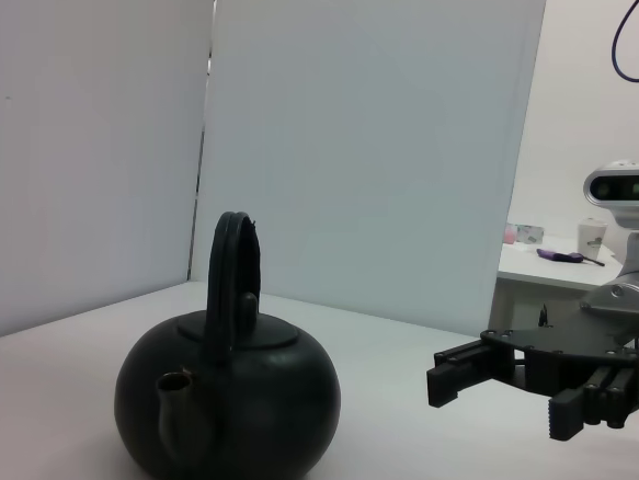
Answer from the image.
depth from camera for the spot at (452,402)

0.575 m

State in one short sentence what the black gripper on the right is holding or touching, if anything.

The gripper isn't holding or touching anything.

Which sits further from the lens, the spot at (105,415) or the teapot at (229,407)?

The spot at (105,415)

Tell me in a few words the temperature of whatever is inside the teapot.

Can't tell from the photo.

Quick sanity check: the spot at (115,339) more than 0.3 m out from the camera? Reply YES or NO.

YES

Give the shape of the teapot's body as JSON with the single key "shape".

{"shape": "round"}

